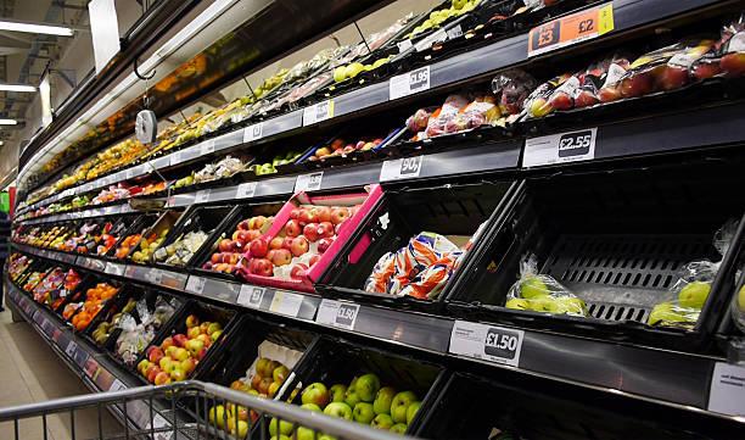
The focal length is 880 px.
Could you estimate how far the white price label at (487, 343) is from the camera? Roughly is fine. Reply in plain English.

The white price label at (487, 343) appears at a camera distance of 152cm.

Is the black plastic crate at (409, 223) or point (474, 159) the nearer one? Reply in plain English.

Between the black plastic crate at (409, 223) and point (474, 159), the one closer to the camera is point (474, 159).

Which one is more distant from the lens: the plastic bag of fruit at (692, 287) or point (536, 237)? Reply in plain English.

Given the plastic bag of fruit at (692, 287) and point (536, 237), the farther one from the lens is point (536, 237).

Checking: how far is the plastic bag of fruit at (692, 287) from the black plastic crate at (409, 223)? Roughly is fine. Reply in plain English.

The distance of the plastic bag of fruit at (692, 287) from the black plastic crate at (409, 223) is about 84cm.

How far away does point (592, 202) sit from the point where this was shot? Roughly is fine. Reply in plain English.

Point (592, 202) sits 178cm from the camera.

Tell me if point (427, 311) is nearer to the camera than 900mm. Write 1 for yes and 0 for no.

0

